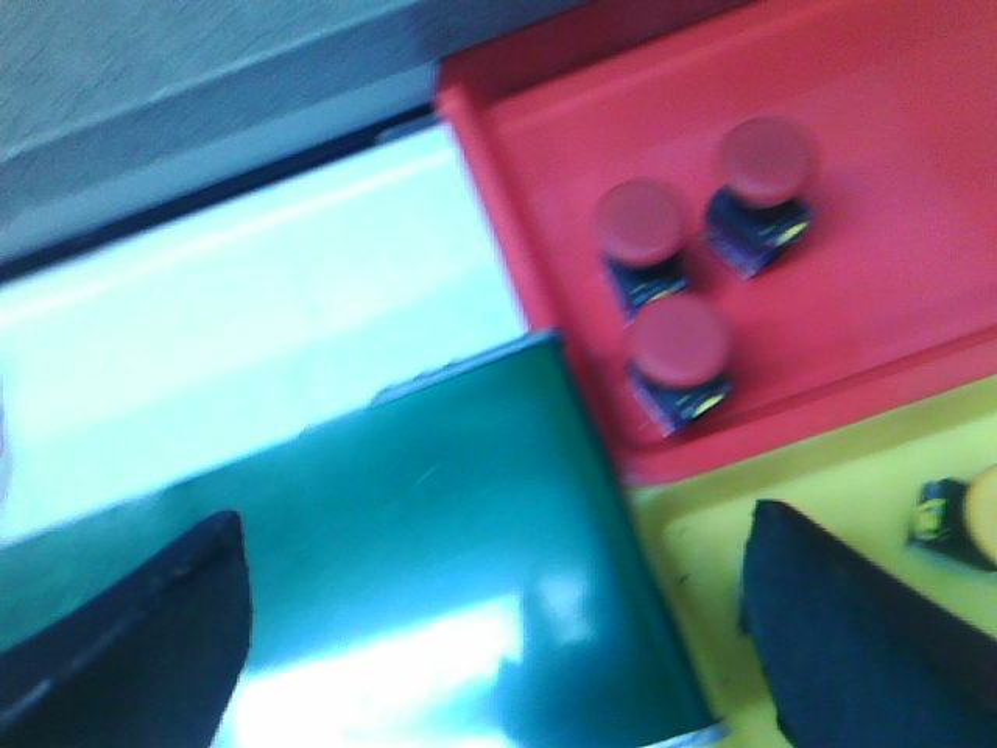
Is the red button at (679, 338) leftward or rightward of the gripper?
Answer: right
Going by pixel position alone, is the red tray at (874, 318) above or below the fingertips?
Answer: The red tray at (874, 318) appears above the fingertips in the frame.
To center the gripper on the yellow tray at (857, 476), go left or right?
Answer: My answer: right.
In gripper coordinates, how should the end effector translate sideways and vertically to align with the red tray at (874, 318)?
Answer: To center the red tray at (874, 318) on the tool axis, the gripper moves 0.168 m right and 0.036 m down.
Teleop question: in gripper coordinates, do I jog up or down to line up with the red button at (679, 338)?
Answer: To aim directly at the red button at (679, 338), the end effector must shift, in its own frame, down.
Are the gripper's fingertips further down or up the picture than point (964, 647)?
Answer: In the picture, the gripper's fingertips appear further up.
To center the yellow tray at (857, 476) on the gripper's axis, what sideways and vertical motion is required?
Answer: It's 0.152 m right and 0.095 m down in the gripper's frame.
